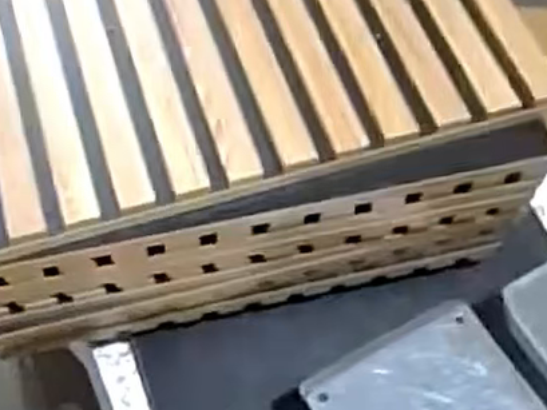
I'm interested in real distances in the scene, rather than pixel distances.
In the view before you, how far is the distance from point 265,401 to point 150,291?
0.13 meters

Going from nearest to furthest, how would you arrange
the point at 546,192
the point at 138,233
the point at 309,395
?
the point at 138,233 < the point at 309,395 < the point at 546,192

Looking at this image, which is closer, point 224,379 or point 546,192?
point 224,379

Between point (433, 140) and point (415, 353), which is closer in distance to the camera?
point (433, 140)

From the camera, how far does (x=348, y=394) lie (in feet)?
1.89

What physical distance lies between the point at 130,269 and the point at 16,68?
152mm

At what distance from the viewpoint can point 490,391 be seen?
581 mm

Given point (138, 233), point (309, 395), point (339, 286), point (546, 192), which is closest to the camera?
point (138, 233)

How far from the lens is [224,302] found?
629 millimetres

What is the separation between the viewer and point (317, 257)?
0.60m

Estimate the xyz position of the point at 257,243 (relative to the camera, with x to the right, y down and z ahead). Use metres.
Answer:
(-0.010, 0.023, 0.553)

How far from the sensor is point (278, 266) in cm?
59.2

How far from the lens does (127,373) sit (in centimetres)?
65.4

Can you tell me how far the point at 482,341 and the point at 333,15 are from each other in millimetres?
226

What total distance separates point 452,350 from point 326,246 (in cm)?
10.2

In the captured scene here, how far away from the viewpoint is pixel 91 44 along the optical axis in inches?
21.70

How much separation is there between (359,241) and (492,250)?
142 mm

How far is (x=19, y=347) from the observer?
1.951 feet

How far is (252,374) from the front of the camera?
2.162ft

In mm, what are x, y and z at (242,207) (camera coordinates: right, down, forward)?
(-18, 1, 514)

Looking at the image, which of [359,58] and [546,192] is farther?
[546,192]

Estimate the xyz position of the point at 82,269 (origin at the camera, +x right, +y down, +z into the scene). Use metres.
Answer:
(-0.112, 0.038, 0.523)

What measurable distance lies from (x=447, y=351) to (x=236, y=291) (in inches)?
5.49
